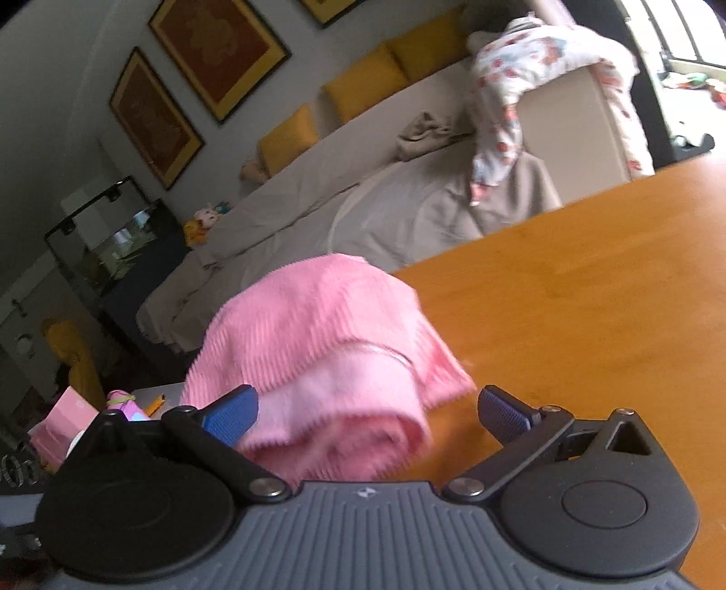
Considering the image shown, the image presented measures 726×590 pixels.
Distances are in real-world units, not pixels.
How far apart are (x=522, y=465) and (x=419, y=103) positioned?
55.39 inches

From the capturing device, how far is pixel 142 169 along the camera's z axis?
2.233 meters

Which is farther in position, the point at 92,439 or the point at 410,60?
the point at 410,60

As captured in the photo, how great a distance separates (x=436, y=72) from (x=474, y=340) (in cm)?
130.9

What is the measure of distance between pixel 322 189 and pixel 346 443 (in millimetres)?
1580

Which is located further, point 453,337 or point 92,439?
point 453,337

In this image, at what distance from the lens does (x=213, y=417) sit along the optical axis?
0.315ft

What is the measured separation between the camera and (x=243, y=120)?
170.4cm

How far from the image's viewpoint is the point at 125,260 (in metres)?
2.276

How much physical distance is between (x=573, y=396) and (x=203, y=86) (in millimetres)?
2340

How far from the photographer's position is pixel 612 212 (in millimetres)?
204

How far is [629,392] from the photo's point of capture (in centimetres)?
11.1

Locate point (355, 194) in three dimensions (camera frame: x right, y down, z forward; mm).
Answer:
(-40, -387, 1102)

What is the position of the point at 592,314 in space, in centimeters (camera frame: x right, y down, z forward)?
(12.3, 0.3, 15.5)

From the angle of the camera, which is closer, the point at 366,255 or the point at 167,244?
the point at 366,255

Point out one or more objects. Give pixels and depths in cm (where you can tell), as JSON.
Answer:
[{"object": "pink garment", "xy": [318, 363], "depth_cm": 16.3}, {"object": "wooden table", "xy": [590, 295], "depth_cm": 16.5}, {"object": "covered sofa", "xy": [318, 204]}]

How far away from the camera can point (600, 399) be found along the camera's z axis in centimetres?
11.9

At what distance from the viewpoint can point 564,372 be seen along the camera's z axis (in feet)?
0.466
